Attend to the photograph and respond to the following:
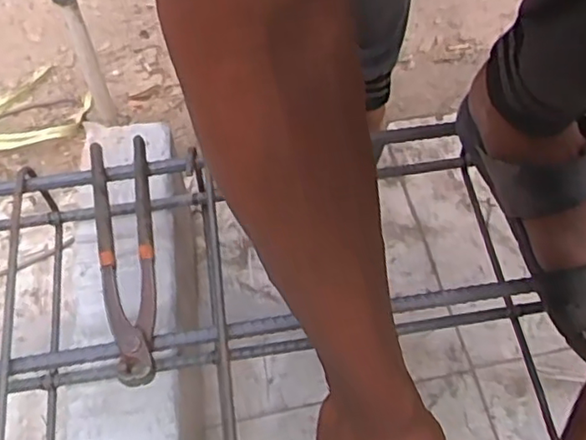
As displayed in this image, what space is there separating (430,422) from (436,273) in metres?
0.46

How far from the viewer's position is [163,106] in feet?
3.23

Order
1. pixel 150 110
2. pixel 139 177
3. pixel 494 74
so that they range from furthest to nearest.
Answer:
pixel 150 110
pixel 139 177
pixel 494 74

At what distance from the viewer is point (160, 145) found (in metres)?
0.67

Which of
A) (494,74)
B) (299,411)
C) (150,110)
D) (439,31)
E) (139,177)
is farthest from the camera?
(439,31)

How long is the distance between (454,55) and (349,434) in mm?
831

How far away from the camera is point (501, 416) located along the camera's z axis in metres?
0.71

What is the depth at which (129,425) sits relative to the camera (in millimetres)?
523

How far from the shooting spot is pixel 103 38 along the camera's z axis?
108.2 centimetres

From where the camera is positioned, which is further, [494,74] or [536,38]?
[494,74]

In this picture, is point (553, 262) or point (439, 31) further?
point (439, 31)

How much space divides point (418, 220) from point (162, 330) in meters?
0.40

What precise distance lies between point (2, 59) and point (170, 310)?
0.72 meters

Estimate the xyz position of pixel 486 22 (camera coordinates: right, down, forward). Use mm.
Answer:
(335, -344, 1096)

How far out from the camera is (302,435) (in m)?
0.69

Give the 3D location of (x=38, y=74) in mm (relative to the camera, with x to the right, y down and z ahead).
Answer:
(-431, -246, 1036)

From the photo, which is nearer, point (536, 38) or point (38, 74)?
point (536, 38)

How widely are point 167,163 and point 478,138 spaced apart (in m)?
0.27

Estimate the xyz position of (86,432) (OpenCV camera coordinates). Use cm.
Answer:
(-17.5, 18.1, 52.3)

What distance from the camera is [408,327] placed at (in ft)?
1.87

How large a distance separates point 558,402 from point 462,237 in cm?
22.6

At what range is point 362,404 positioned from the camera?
326mm

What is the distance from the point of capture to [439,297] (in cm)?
50.3
